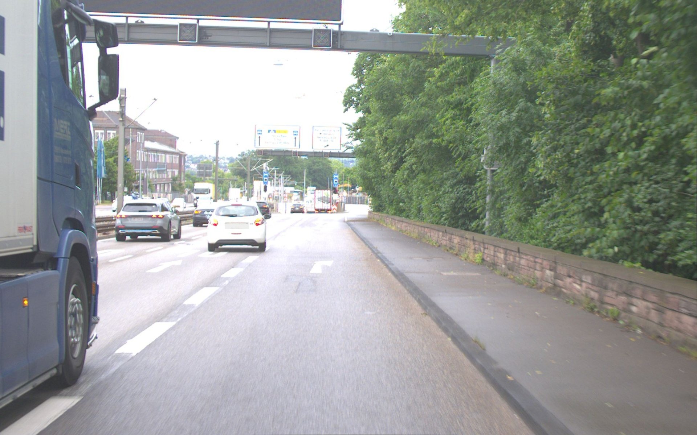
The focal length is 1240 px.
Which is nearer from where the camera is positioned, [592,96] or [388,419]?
[388,419]

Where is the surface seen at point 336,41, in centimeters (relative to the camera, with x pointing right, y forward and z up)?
(-24, 3137, 431)

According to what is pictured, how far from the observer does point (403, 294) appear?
2045 cm

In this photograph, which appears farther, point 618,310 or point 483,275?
point 483,275

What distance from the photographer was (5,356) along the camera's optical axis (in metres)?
7.69

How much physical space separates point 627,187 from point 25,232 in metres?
10.7

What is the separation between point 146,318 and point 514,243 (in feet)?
37.5

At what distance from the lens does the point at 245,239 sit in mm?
35030

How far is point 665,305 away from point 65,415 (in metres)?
6.60

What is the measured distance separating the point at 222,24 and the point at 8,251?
24286mm

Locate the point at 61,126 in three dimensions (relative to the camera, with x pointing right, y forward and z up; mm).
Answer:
(-2161, 9451, 656)

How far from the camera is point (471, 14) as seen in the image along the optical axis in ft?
64.8

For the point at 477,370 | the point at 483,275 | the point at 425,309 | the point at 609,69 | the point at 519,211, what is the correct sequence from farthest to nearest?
the point at 519,211
the point at 483,275
the point at 609,69
the point at 425,309
the point at 477,370

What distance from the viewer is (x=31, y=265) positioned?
8667 mm

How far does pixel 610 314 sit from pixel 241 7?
722 inches

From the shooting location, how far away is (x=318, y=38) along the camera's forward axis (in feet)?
104

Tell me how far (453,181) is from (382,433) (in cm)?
3666

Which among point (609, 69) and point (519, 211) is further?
point (519, 211)

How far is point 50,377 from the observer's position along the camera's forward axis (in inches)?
354

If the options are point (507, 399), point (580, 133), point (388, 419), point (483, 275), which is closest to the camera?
point (388, 419)

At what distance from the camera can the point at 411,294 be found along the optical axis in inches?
805

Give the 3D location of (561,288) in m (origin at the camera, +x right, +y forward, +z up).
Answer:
(3.21, 18.53, -1.11)

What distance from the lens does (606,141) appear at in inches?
706
